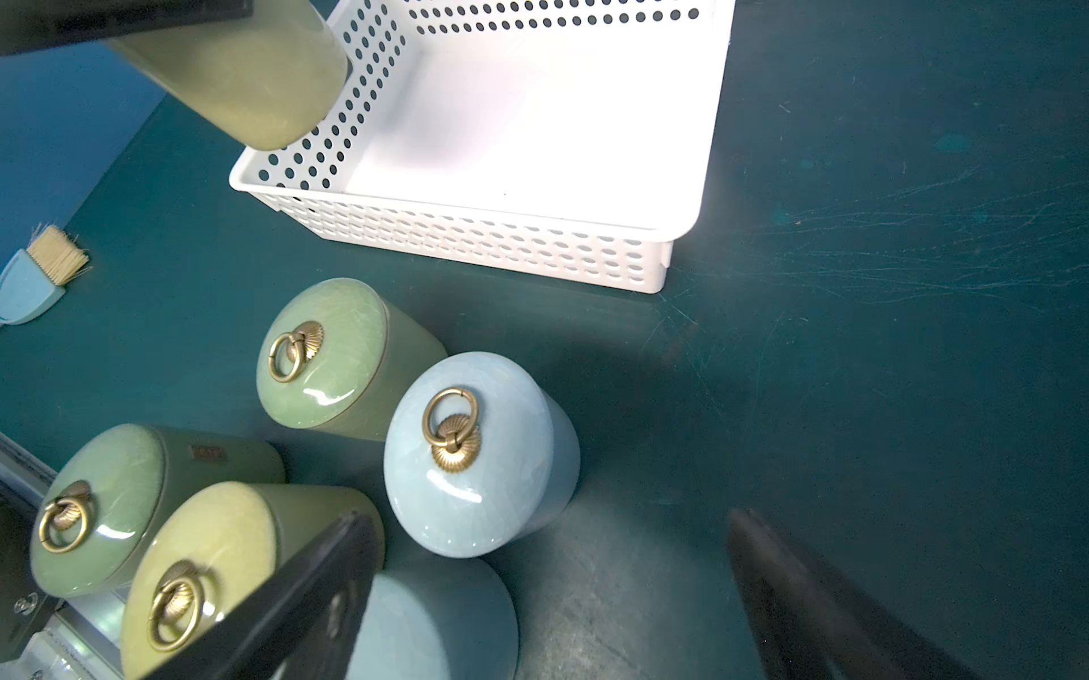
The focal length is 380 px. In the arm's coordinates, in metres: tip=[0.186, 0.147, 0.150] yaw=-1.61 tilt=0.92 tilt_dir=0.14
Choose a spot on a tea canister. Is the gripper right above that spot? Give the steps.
Tea canister: at (482, 445)
Going straight down, the gripper lands at: (603, 526)
Gap right in the picture: about -0.040 m
Gap up in the picture: about 0.030 m
Picture right, in the arm's axes = (cos(yaw), sin(yaw)) = (cos(-1.61), sin(-1.61)) = (-0.039, -0.999)
Picture up, in the arm's axes = (-sin(yaw), cos(yaw)) = (0.999, -0.039)
Move = gap right * picture right + gap up * picture up = -0.040 * (-0.039, -0.999) + 0.030 * (0.999, -0.039) = (0.032, 0.039) m
Goal = tip + move = (0.186, 0.147) + (0.032, 0.039) = (0.218, 0.186) m
Length of the move = sqrt(0.032^2 + 0.039^2) = 0.050 m
Lined up (within 0.02 m)? 0.050 >= 0.02, so no
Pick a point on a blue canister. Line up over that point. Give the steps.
Blue canister: at (440, 624)
Going straight down, the gripper lands at: (603, 526)
Gap right in the picture: about -0.059 m
Gap up in the picture: about -0.031 m
Picture right, in the arm's axes = (cos(yaw), sin(yaw)) = (cos(-1.61), sin(-1.61)) = (-0.039, -0.999)
Picture up, in the arm's axes = (-sin(yaw), cos(yaw)) = (0.999, -0.039)
Move = gap right * picture right + gap up * picture up = -0.059 * (-0.039, -0.999) + (-0.031) * (0.999, -0.039) = (-0.029, 0.060) m
Goal = tip + move = (0.186, 0.147) + (-0.029, 0.060) = (0.157, 0.207) m
Length of the move = sqrt((-0.029)^2 + 0.060^2) = 0.067 m
Already lined up (within 0.02 m)? 0.067 >= 0.02, so no
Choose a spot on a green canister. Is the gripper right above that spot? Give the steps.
Green canister: at (346, 352)
Going straight down, the gripper lands at: (603, 526)
Gap right in the picture: about -0.122 m
Gap up in the picture: about 0.078 m
Picture right, in the arm's axes = (cos(yaw), sin(yaw)) = (cos(-1.61), sin(-1.61)) = (-0.039, -0.999)
Picture up, in the arm's axes = (-sin(yaw), cos(yaw)) = (0.999, -0.039)
Move = gap right * picture right + gap up * picture up = -0.122 * (-0.039, -0.999) + 0.078 * (0.999, -0.039) = (0.083, 0.119) m
Goal = tip + move = (0.186, 0.147) + (0.083, 0.119) = (0.269, 0.266) m
Length of the move = sqrt(0.083^2 + 0.119^2) = 0.145 m
Lined up (within 0.02 m)? 0.145 >= 0.02, so no
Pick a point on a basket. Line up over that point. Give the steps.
Basket: at (512, 143)
Going straight down, the gripper lands at: (603, 526)
Gap right in the picture: about -0.063 m
Gap up in the picture: about 0.292 m
Picture right, in the arm's axes = (cos(yaw), sin(yaw)) = (cos(-1.61), sin(-1.61)) = (-0.039, -0.999)
Picture up, in the arm's axes = (-sin(yaw), cos(yaw)) = (0.999, -0.039)
Move = gap right * picture right + gap up * picture up = -0.063 * (-0.039, -0.999) + 0.292 * (0.999, -0.039) = (0.294, 0.052) m
Goal = tip + move = (0.186, 0.147) + (0.294, 0.052) = (0.480, 0.199) m
Length of the move = sqrt(0.294^2 + 0.052^2) = 0.299 m
Already lined up (within 0.02 m)? 0.299 >= 0.02, so no
